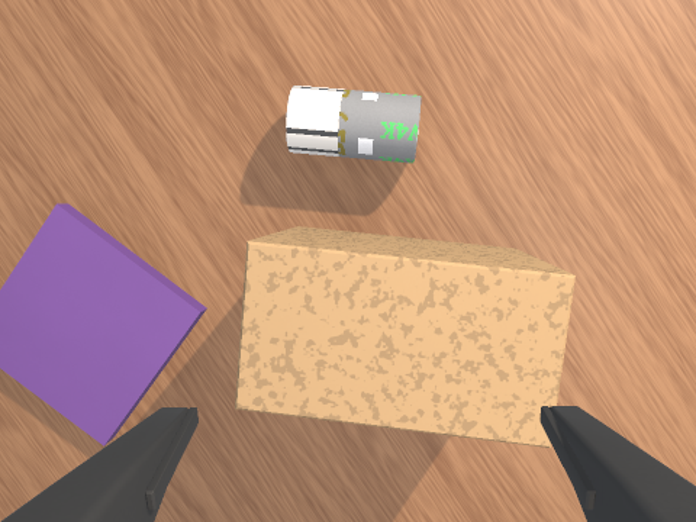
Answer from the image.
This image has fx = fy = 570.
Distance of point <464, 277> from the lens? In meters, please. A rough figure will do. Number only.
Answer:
0.16
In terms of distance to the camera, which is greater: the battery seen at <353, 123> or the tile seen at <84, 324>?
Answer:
tile
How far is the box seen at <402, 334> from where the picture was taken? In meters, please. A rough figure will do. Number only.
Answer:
0.16
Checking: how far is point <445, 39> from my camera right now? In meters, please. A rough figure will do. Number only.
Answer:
0.23
